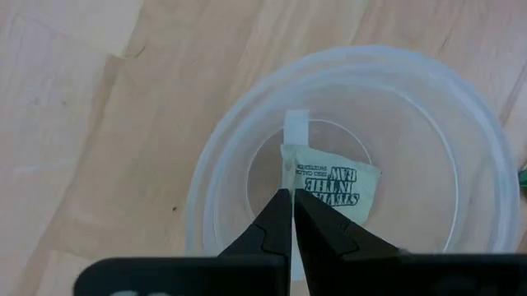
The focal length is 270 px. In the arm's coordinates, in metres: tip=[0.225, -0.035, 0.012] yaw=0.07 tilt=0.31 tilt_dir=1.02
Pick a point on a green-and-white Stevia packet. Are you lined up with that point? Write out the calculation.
Green-and-white Stevia packet: pixel (331, 181)
Going straight down, the gripper lands at: (278, 185)
Error right in the image ≈ 0.024 m
Error up in the image ≈ 0.002 m
Image right, in the arm's axes = (cos(yaw), sin(yaw)) = (cos(0.07), sin(0.07)) = (0.998, 0.070)
Image up, in the arm's axes = (-sin(yaw), cos(yaw)) = (-0.070, 0.998)
Move = error right · image right + error up · image up = 0.024 · (0.998, 0.070) + 0.002 · (-0.070, 0.998) = (0.024, 0.004) m
Target = tip + move = (0.225, -0.035) + (0.024, 0.004) = (0.249, -0.031) m
Distance to move = √(0.024² + 0.004²) = 0.024 m
Lined up (within 0.02 m)? 0.024 ≥ 0.02, so no
